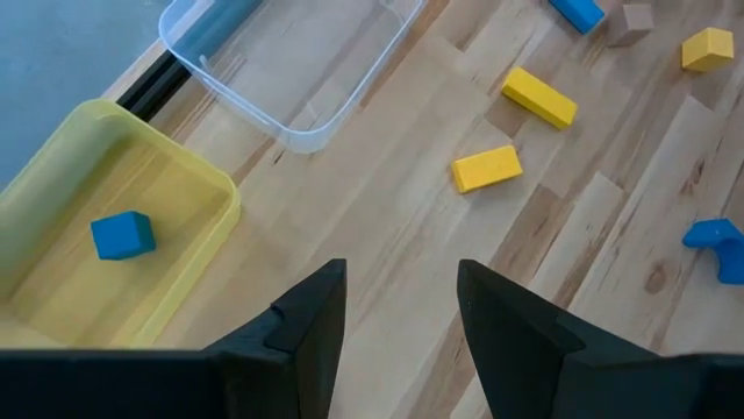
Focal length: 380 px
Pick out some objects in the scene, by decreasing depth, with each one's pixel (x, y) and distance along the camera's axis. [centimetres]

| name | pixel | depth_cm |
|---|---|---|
| yellow rectangular block | [710, 49] | 38.2 |
| brown wooden block | [628, 23] | 37.5 |
| yellow rectangular block | [520, 86] | 36.0 |
| yellow rectangular block | [502, 163] | 34.7 |
| clear plastic container | [297, 70] | 34.6 |
| yellow plastic bin | [55, 290] | 29.3 |
| blue plastic toy | [129, 234] | 27.7 |

